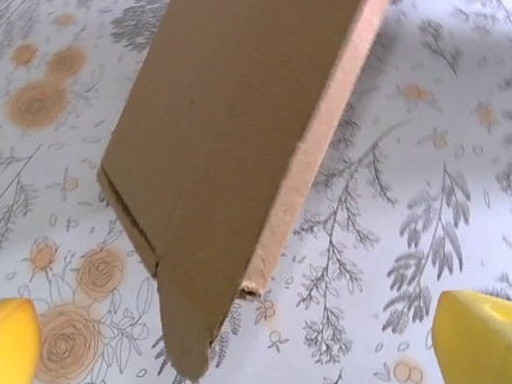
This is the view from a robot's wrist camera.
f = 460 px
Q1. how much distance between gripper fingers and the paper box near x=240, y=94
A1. approx. 0.076 meters

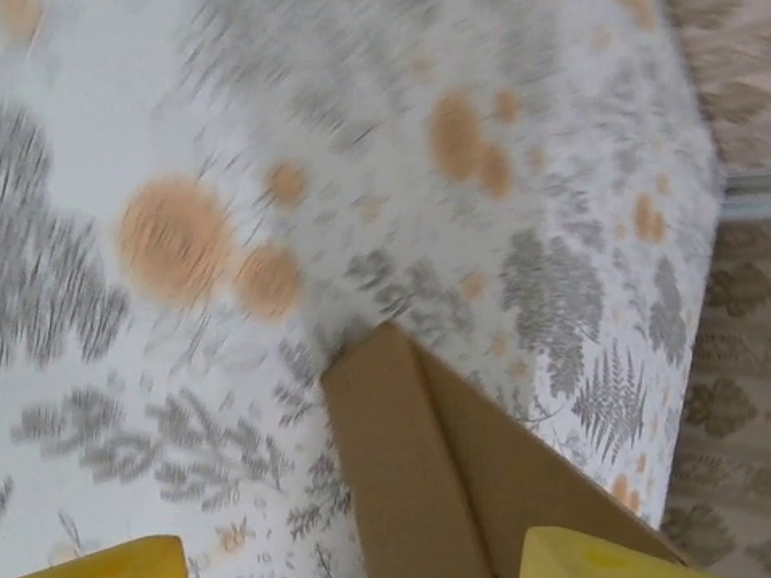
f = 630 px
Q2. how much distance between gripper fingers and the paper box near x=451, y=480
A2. approx. 0.114 meters

